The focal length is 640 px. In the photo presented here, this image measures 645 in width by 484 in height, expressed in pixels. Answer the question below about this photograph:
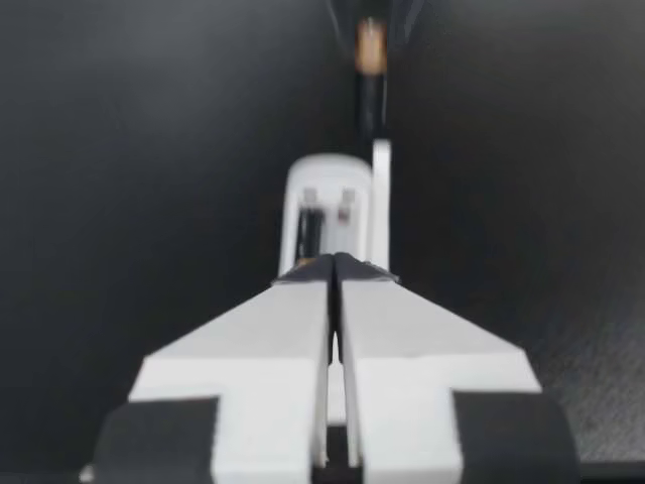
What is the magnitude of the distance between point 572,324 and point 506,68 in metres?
0.163

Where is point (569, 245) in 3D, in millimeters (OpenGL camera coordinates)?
(118, -4, -334)

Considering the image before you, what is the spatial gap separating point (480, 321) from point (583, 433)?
68 millimetres

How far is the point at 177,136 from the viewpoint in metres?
0.369

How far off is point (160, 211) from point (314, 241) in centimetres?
9.1

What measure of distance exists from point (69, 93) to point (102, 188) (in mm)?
73

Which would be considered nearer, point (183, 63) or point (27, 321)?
point (27, 321)

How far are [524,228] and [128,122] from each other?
0.231 meters

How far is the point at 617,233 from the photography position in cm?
33.7

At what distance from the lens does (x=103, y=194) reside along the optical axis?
0.351m

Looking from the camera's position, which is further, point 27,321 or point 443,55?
point 443,55

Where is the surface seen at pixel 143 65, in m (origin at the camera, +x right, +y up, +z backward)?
(-0.121, 0.106, -0.392)

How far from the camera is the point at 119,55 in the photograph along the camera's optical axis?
39.5 centimetres

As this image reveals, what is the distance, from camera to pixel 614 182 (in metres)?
0.351

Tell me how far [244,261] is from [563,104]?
0.674 ft

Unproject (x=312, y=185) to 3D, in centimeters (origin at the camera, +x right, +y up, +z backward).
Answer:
(-1.5, 2.8, -33.4)

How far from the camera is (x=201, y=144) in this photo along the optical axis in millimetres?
366

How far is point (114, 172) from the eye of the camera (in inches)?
14.06

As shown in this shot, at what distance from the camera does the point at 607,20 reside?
40.2 centimetres

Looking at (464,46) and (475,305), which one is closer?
(475,305)

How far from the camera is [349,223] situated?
0.325m
